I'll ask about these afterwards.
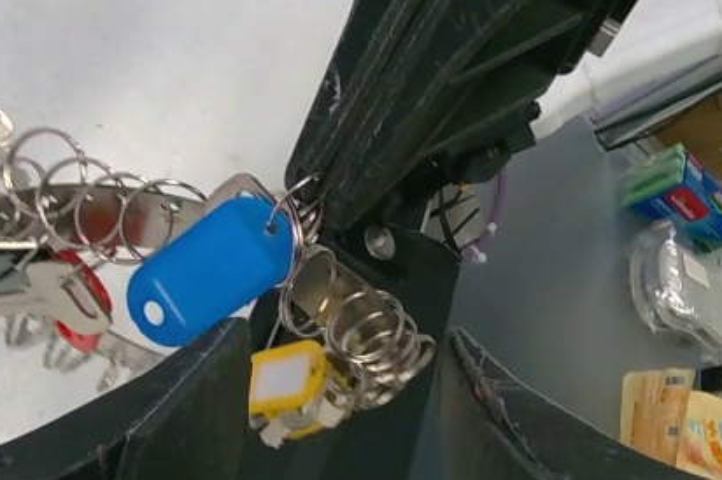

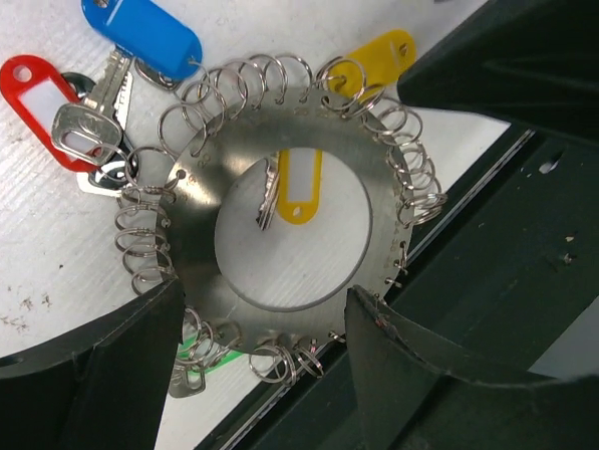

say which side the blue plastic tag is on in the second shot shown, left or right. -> left
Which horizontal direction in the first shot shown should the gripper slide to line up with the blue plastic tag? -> left
